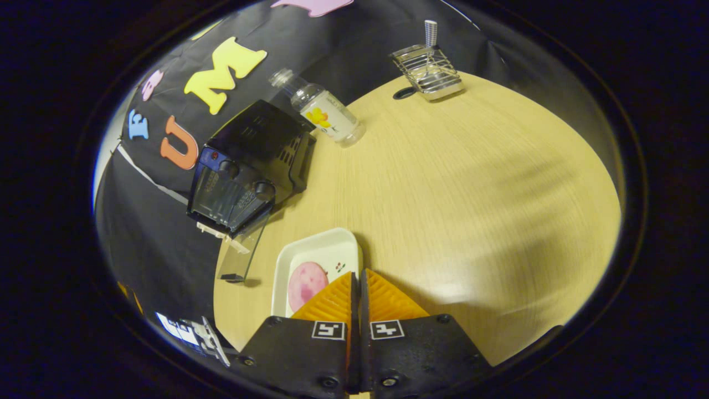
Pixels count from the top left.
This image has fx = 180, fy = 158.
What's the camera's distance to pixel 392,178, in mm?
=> 193 mm.
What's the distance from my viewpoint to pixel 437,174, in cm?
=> 16 cm.
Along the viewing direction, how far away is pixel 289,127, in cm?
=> 36 cm.
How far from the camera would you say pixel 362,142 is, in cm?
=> 28 cm.
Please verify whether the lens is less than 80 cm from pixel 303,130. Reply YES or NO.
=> YES.
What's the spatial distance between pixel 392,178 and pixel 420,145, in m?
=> 0.06 m.
